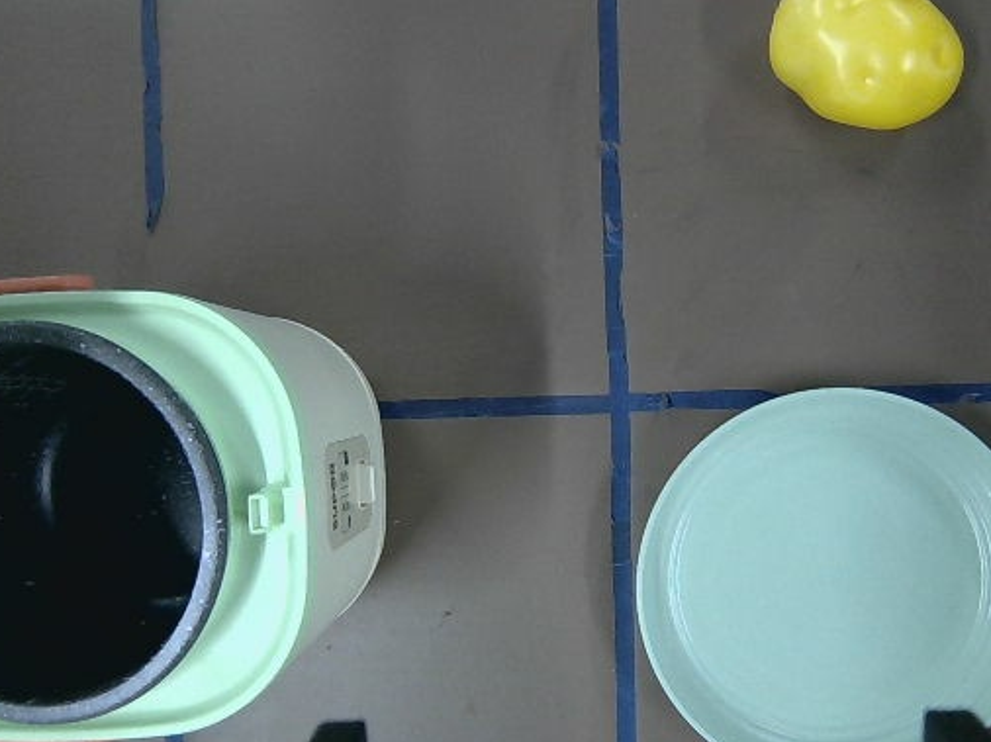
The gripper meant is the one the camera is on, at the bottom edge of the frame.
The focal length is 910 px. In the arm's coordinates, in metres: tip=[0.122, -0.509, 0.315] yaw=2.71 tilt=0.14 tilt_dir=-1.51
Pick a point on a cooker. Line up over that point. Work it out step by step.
Cooker: at (312, 482)
Spot straight below the gripper: (637, 530)
Error right in the image ≈ -0.121 m
Error up in the image ≈ 0.037 m
Image right, in the arm's axes = (cos(yaw), sin(yaw)) = (cos(2.71), sin(2.71)) = (-0.908, 0.418)
Image up, in the arm's axes = (-sin(yaw), cos(yaw)) = (-0.418, -0.908)
Move = error right × image right + error up × image up = -0.121 × (-0.908, 0.418) + 0.037 × (-0.418, -0.908) = (0.094, -0.084) m
Goal = tip + move = (0.122, -0.509) + (0.094, -0.084) = (0.216, -0.593) m
Distance to move = √(0.094² + (-0.084)²) = 0.126 m
Lined up before moving (within 0.02 m)? 0.126 ≥ 0.02, so no
